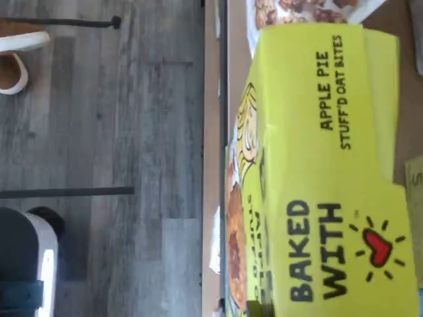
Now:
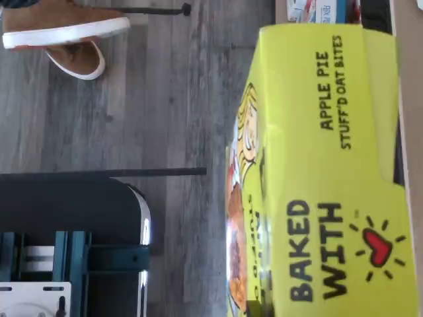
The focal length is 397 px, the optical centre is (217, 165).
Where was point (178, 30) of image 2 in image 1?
[107, 44]
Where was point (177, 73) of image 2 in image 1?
[105, 88]
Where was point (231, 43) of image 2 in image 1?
[162, 59]
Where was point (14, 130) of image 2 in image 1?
out of view
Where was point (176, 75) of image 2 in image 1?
[105, 90]
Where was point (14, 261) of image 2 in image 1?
out of view
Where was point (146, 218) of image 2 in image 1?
[48, 248]
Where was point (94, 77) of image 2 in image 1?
[15, 92]
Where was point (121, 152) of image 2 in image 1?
[43, 171]
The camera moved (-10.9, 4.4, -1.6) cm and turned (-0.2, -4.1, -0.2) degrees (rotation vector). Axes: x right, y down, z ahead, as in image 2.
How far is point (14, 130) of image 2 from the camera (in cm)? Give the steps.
Match in image 1: out of view, so can't triangulate
Depth ≈ 106.2 cm
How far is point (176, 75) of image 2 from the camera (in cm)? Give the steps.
Match in image 1: (105, 90)
Lens distortion: small
Corrected for the turn = (105, 90) rotated by (0.2, 4.1, 0.2) degrees = (135, 90)
Shift in x = 135 − 176 = -41 px
Pixels from centre = 135 − 217 = -82 px
Depth = (focal length × move right − pixels from centre × move ahead) / shift = (397 × (-10.9) − (-82) × (-1.6)) / (-41) = (-4327.3 − 131.2) / (-41) = -4458.5 / (-41) = 108.7 cm
